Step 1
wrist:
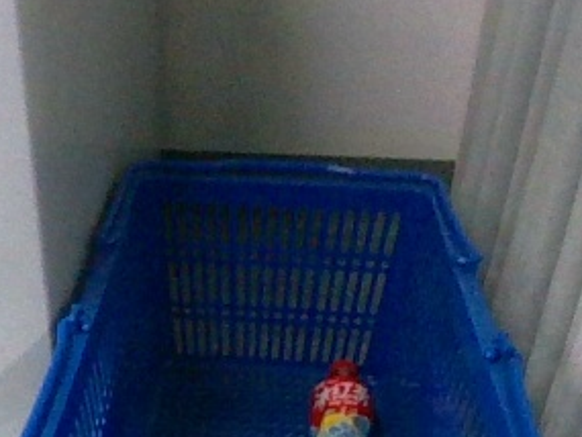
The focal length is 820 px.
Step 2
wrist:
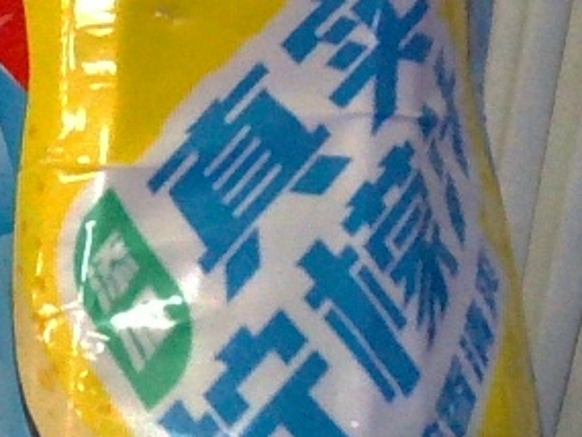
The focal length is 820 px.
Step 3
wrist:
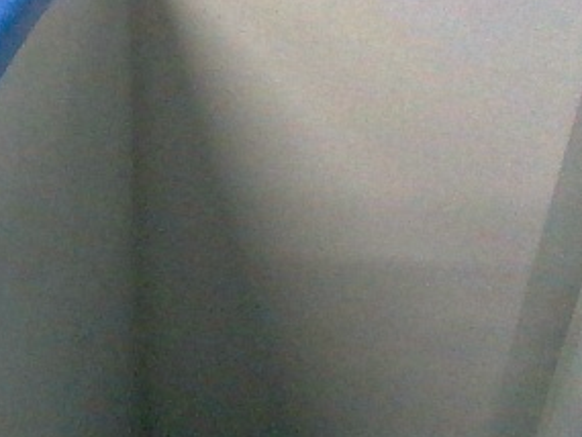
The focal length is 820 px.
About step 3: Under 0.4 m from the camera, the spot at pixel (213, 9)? No
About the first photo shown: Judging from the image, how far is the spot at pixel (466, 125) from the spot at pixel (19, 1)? That's roughly 0.644 m.
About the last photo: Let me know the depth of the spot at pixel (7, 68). It's roughly 0.394 m from the lens.
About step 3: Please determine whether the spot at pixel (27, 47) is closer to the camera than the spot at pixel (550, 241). Yes
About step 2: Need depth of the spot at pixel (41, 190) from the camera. About 0.060 m.
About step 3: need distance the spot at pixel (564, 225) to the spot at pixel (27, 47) That's roughly 0.520 m.
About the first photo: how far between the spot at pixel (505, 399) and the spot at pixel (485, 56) Somewhere around 0.523 m.
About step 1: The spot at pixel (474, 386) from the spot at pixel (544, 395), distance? The distance is about 0.205 m.
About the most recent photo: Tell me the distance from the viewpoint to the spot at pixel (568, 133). Estimated at 0.762 m.
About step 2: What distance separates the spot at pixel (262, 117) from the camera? Looks like 0.061 m.
